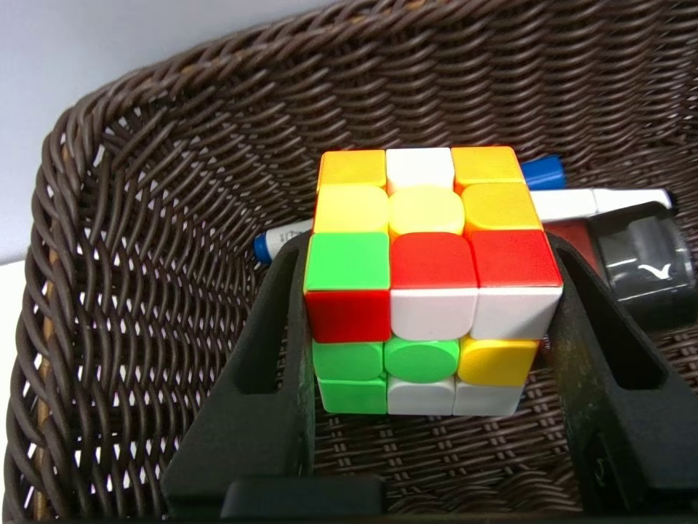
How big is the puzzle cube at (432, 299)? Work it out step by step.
Real span ~ 7.6 cm
Edge pixels: (432, 148), (432, 415)
Apparent span = 415 - 148 = 267 px
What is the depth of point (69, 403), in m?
0.131
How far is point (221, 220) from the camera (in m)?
0.208
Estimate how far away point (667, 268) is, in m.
0.155
